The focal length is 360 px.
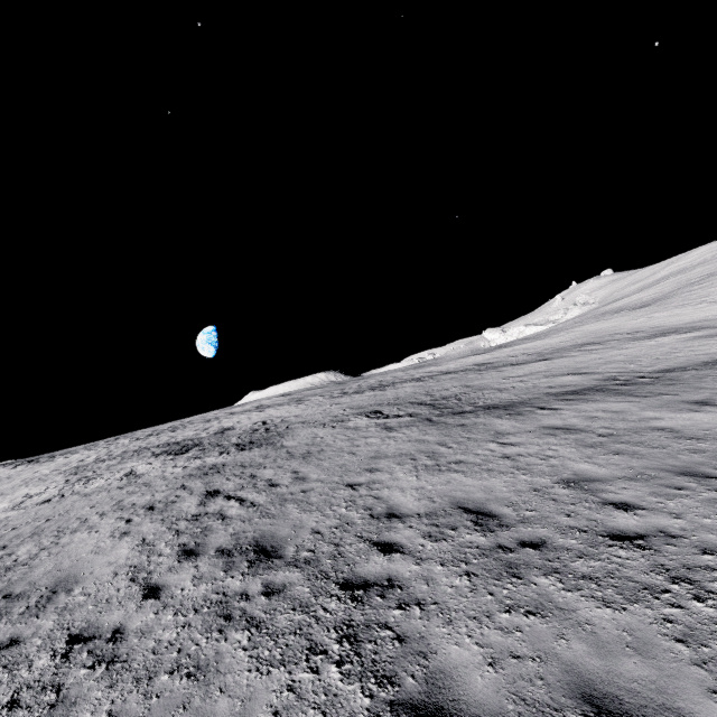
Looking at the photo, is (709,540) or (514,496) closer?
(709,540)

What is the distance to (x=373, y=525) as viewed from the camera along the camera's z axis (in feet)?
23.3

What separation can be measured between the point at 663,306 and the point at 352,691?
160 ft

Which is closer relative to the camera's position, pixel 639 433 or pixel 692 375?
pixel 639 433

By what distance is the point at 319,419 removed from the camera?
21672 mm

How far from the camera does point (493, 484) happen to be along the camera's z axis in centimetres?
798

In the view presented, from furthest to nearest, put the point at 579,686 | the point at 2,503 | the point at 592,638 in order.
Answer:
the point at 2,503 → the point at 592,638 → the point at 579,686

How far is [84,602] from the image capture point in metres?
6.32

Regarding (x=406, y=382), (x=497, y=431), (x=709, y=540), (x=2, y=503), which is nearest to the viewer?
(x=709, y=540)

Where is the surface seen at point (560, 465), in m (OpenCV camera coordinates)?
(4.72, 2.50, 8.38)

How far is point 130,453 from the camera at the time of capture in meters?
29.1

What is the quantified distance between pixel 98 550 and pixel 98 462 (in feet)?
84.7

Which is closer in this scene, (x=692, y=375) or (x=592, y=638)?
(x=592, y=638)

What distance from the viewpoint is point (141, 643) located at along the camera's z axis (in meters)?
4.96

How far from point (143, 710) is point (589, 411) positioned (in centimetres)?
1338

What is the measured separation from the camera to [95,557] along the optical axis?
26.6 ft

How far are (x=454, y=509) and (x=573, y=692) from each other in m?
3.88

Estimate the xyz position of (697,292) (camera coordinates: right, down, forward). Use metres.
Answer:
(37.22, -7.20, 39.38)

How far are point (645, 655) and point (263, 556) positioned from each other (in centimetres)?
563

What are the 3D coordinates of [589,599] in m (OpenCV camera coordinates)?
(2.79, 2.91, 4.33)

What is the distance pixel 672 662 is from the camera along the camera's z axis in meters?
3.42

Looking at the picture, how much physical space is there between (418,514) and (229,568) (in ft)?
12.1

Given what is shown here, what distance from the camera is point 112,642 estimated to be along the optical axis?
16.7ft
